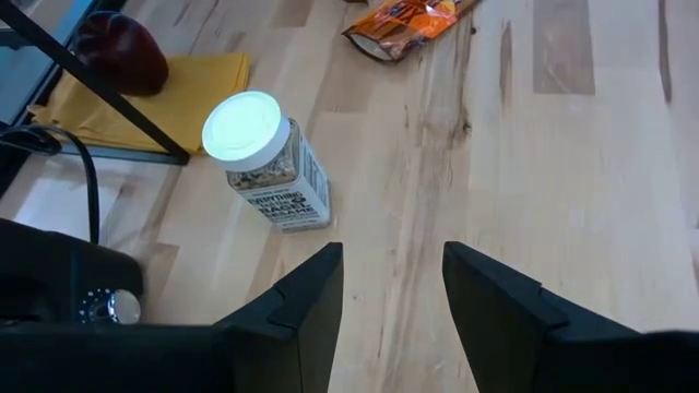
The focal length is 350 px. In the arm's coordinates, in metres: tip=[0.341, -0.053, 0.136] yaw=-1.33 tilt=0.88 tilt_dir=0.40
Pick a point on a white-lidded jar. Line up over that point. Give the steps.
White-lidded jar: pixel (253, 140)
Spot straight below the gripper: (408, 332)
Gap right in the picture ≈ -0.065 m
Gap up in the picture ≈ 0.078 m
Picture right, in the arm's axes = (cos(yaw), sin(yaw)) = (cos(-1.33), sin(-1.33)) = (0.238, -0.971)
Picture up, in the arm's axes = (-sin(yaw), cos(yaw)) = (0.971, 0.238)
Move = gap right × picture right + gap up × picture up = -0.065 × (0.238, -0.971) + 0.078 × (0.971, 0.238) = (0.060, 0.082) m
New position = tip + move = (0.341, -0.053) + (0.060, 0.082) = (0.401, 0.029) m
Distance to move = √(0.060² + 0.082²) = 0.102 m
Already lined up (within 0.02 m)? 0.102 ≥ 0.02, so no
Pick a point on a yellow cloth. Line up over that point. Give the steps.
Yellow cloth: pixel (208, 78)
Spot straight below the gripper: (408, 332)
Gap right in the picture ≈ -0.181 m
Gap up in the picture ≈ 0.247 m
Picture right, in the arm's axes = (cos(yaw), sin(yaw)) = (cos(-1.33), sin(-1.33)) = (0.238, -0.971)
Picture up, in the arm's axes = (-sin(yaw), cos(yaw)) = (0.971, 0.238)
Move = gap right × picture right + gap up × picture up = -0.181 × (0.238, -0.971) + 0.247 × (0.971, 0.238) = (0.197, 0.235) m
New position = tip + move = (0.341, -0.053) + (0.197, 0.235) = (0.538, 0.182) m
Distance to move = √(0.197² + 0.235²) = 0.307 m
Already lined up (within 0.02 m)? 0.307 ≥ 0.02, so no
